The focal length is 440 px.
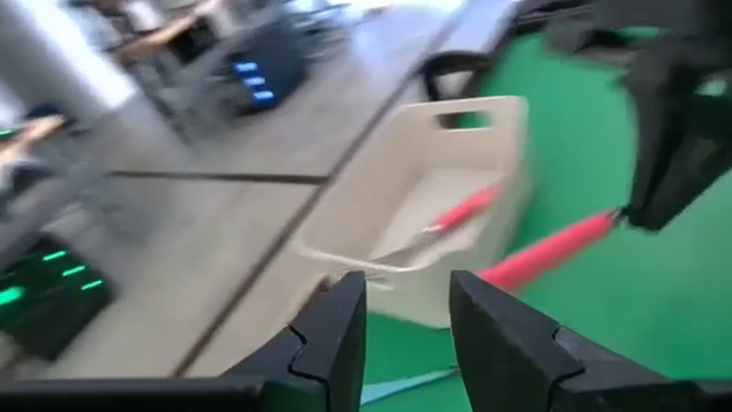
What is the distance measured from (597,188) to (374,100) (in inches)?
97.15

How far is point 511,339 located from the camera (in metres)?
0.07

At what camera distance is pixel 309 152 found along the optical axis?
8.589 ft

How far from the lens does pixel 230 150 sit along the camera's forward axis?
3195 millimetres

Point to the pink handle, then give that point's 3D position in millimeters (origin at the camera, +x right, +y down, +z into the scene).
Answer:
(548,248), at (80, 19, 193)

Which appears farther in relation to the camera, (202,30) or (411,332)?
(202,30)

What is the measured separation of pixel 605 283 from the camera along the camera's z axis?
0.30 meters

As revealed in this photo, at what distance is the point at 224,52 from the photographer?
3.23 metres

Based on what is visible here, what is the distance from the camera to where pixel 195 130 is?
3.69 m

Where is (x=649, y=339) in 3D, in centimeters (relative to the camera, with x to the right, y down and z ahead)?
(17.3, 8.1, 26.5)

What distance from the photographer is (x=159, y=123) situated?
14.399ft

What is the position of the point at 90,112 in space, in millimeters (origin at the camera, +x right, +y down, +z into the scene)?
(-2673, -908, 4291)

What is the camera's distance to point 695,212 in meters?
0.31

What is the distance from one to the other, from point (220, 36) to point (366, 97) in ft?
4.42

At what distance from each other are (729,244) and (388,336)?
0.24 metres

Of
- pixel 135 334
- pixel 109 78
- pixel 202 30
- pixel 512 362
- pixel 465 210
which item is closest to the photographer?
pixel 512 362

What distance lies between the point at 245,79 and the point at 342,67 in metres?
0.74

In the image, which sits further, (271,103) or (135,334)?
(271,103)
